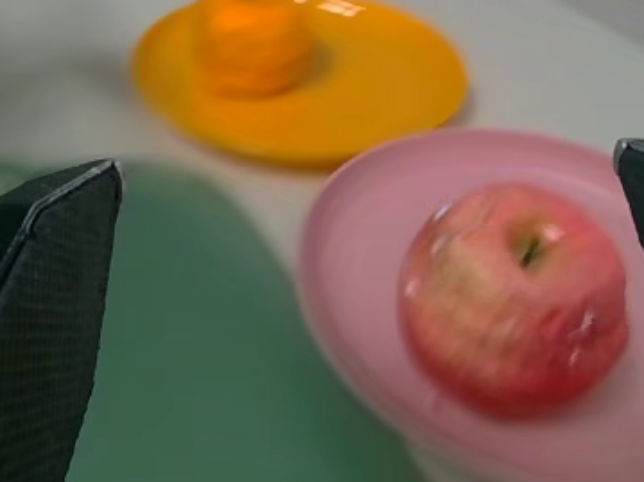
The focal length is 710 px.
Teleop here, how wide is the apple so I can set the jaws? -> 7.8 cm.
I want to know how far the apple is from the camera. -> 23.7 cm.
